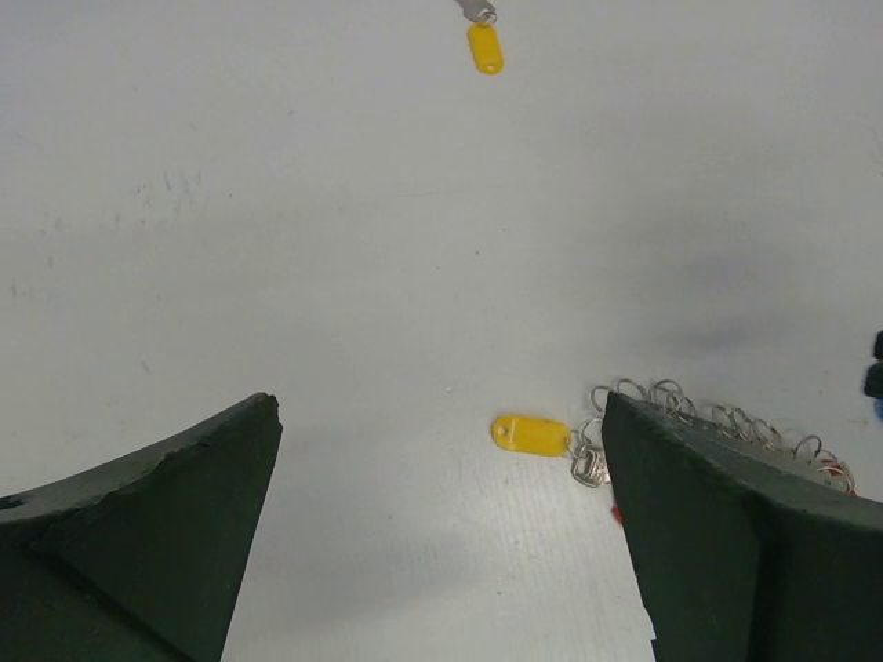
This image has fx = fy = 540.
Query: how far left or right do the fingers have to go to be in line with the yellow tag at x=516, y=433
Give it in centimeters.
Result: 4.5 cm right
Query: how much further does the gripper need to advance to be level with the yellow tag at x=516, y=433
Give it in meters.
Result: approximately 0.087 m
